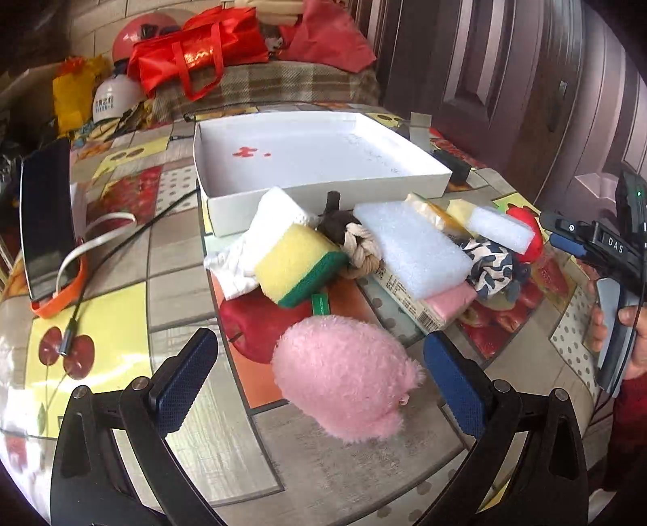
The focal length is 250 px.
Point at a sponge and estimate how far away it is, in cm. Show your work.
Pixel: (304, 260)
Edge pixels: (271, 299), (325, 237)
Span in pixels = sqrt((325 - 271)**2 + (299 - 237)**2) = 82 px
Actual span ~ 4.3 cm
Depth = focal length * actual span / span in pixels = 250 * 4.3 / 82 = 13.1 cm
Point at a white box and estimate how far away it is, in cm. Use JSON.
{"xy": [320, 152], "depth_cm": 33.7}
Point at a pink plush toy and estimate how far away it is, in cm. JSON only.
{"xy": [344, 371], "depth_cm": 9.9}
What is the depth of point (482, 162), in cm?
62.6
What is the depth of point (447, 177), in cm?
27.6
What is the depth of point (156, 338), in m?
0.134
